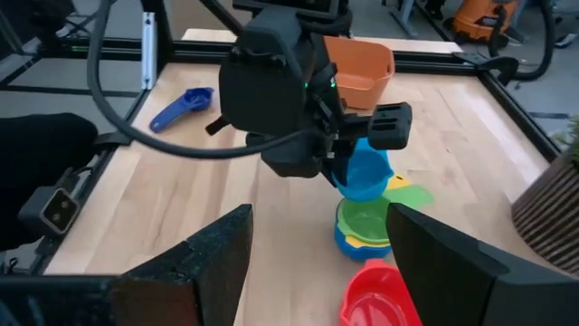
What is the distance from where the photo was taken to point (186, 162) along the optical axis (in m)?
0.449

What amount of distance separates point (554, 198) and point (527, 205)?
4.5 centimetres

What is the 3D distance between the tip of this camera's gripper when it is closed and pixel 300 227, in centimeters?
27.9

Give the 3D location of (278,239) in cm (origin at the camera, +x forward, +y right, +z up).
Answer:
(36.8, -1.8, -9.5)

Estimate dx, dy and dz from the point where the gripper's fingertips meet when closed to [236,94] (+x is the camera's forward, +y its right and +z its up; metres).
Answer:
(0.088, -0.048, 0.065)

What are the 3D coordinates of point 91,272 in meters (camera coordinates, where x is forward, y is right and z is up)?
(0.328, -0.227, -0.122)

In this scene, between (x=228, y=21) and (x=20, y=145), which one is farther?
(x=228, y=21)

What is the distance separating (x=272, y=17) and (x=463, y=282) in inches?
7.20

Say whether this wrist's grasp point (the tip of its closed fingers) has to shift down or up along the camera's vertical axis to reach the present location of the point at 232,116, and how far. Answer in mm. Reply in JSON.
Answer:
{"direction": "up", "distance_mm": 52}

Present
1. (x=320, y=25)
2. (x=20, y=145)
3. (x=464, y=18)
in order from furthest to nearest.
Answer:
(x=464, y=18), (x=20, y=145), (x=320, y=25)

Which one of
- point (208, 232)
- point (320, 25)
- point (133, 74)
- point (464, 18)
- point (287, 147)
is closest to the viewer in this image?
point (208, 232)

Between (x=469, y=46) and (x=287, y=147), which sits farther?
(x=469, y=46)

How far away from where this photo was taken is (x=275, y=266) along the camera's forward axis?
344 mm

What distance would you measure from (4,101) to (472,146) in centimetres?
262.5

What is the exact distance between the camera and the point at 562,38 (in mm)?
2481

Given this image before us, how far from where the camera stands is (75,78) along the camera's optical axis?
212.2 cm

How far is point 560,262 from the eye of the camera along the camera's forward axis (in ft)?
1.164

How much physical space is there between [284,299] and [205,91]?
0.387 metres

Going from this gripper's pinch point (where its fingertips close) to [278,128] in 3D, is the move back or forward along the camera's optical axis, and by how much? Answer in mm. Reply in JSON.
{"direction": "forward", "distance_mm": 98}

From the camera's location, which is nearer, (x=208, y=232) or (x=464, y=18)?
(x=208, y=232)

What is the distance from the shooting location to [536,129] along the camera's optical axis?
0.522 meters

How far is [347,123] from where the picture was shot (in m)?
0.296

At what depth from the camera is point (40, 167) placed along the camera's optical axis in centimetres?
43.2

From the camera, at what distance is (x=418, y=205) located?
38.1 cm

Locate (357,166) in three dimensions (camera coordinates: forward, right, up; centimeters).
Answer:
(32.5, 7.2, -0.3)

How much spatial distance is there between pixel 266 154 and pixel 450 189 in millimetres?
321

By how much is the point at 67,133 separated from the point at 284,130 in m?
0.429
